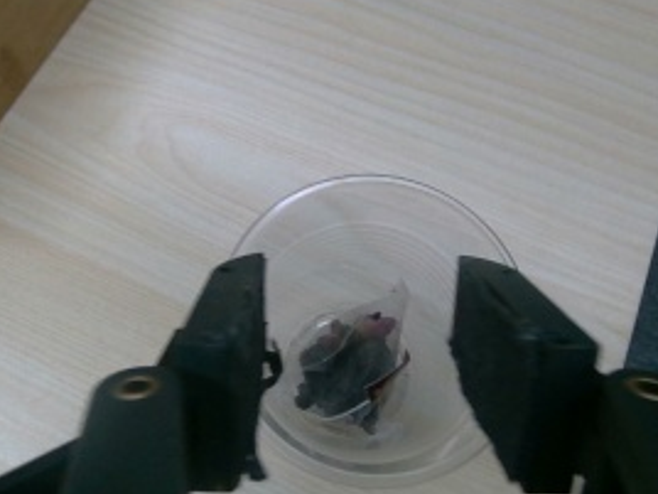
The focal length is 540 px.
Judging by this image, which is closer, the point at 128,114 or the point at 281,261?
the point at 281,261

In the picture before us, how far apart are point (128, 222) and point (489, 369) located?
7.12 inches

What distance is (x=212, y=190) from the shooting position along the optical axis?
231 millimetres

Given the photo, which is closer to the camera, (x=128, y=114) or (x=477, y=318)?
(x=477, y=318)

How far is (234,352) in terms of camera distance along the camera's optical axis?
0.073 meters

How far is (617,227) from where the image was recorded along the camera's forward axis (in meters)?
0.231

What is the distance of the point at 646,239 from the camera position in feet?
0.753

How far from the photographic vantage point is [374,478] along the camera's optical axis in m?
0.186

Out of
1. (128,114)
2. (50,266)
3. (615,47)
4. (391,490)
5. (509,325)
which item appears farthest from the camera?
(615,47)

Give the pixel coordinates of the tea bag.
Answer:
(349, 367)

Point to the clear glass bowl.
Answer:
(371, 325)

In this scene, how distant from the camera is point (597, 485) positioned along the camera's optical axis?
2.63 inches

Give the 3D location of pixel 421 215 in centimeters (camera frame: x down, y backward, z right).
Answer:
(-1.3, -22.4, 3.8)

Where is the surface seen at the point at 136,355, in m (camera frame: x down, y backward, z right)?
(0.042, -0.205, -0.075)

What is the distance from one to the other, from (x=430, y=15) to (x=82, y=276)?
8.04 inches

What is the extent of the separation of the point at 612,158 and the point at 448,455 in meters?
0.151

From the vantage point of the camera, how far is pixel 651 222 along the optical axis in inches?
9.15

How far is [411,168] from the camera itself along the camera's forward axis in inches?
9.37
